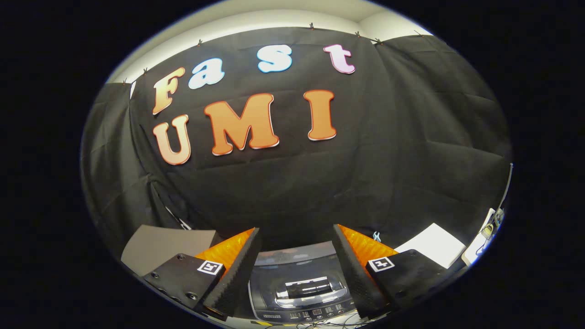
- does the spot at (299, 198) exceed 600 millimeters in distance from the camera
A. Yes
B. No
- A
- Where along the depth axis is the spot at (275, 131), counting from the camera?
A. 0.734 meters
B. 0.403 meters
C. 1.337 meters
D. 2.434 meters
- A
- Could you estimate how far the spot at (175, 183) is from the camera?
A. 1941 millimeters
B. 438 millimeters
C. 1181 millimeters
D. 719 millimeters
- D
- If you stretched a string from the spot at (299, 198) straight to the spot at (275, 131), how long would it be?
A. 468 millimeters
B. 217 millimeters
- A
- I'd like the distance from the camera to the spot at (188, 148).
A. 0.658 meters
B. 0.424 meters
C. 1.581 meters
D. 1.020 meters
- A
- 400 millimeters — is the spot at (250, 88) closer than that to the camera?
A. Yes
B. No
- B
